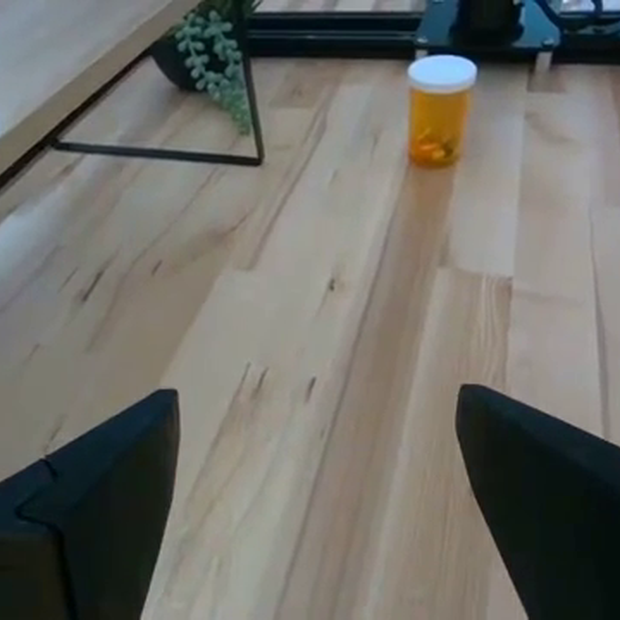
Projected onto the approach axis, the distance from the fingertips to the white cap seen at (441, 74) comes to 12.4 inches.
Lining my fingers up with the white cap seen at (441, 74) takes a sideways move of 4.3 inches to the right.
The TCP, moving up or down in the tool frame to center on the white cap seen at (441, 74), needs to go 3.2 inches up.
